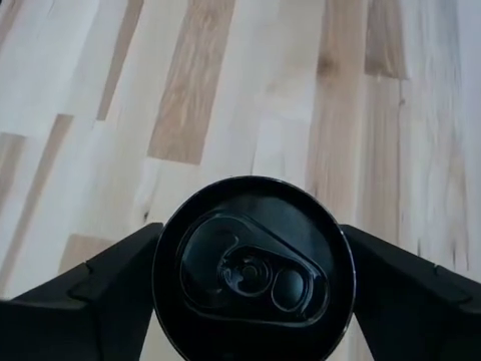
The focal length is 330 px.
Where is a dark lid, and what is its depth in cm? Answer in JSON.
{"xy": [253, 277], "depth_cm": 8.7}
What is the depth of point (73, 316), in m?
0.06
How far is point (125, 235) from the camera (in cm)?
25.9
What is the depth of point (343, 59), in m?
0.30
